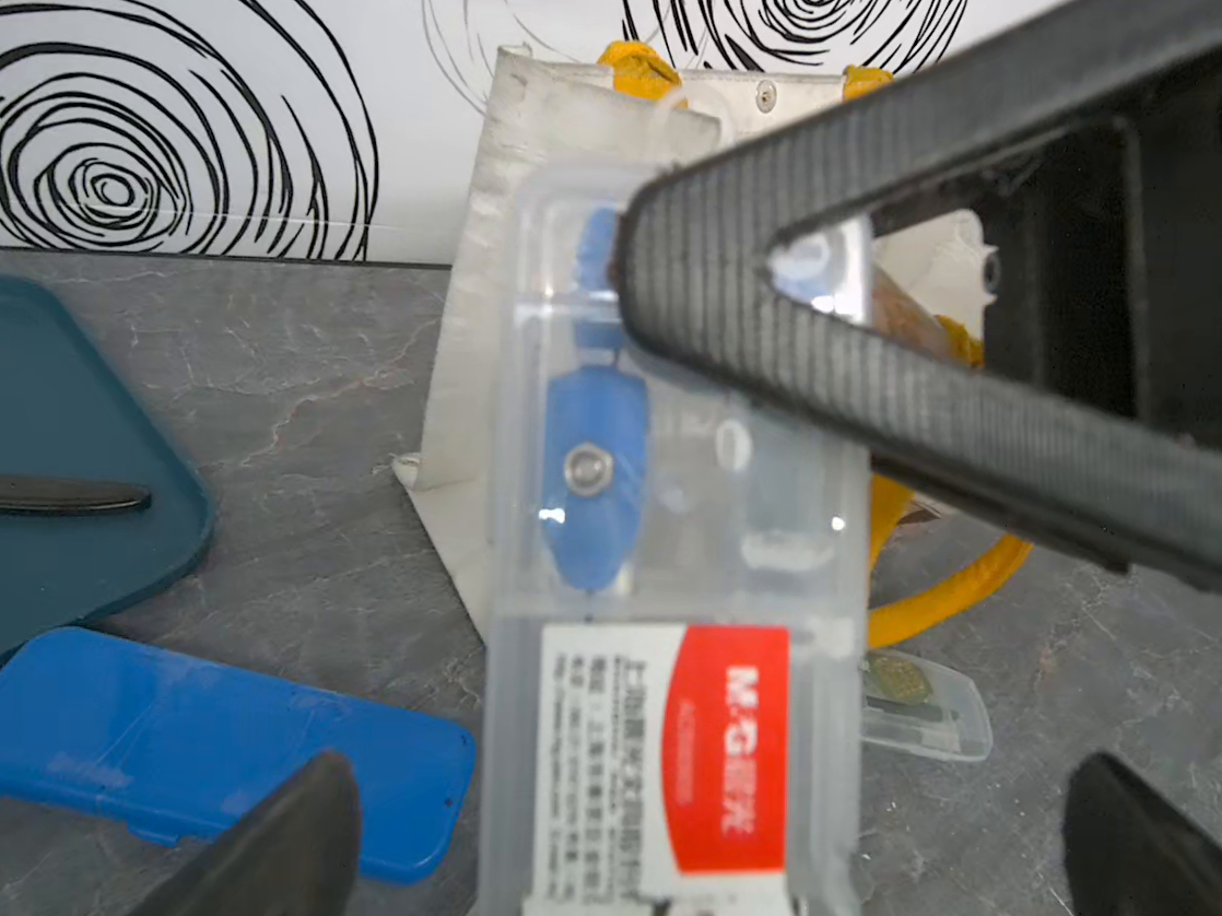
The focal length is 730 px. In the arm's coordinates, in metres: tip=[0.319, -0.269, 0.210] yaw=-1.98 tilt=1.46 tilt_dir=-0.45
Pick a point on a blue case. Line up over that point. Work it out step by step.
Blue case: pixel (150, 738)
Spot straight below the gripper: (717, 775)
Gap right in the image ≈ -0.137 m
Gap up in the image ≈ 0.088 m
Image right, in the arm's axes = (cos(yaw), sin(yaw)) = (cos(-1.98), sin(-1.98)) = (-0.398, -0.917)
Image up, in the arm's axes = (-sin(yaw), cos(yaw)) = (0.917, -0.398)
Move = gap right × image right + gap up × image up = -0.137 × (-0.398, -0.917) + 0.088 × (0.917, -0.398) = (0.135, 0.091) m
New position = tip + move = (0.319, -0.269) + (0.135, 0.091) = (0.454, -0.178) m
Distance to move = √(0.135² + 0.091²) = 0.163 m
Lined up to begin with (within 0.02 m)? 0.163 ≥ 0.02, so no
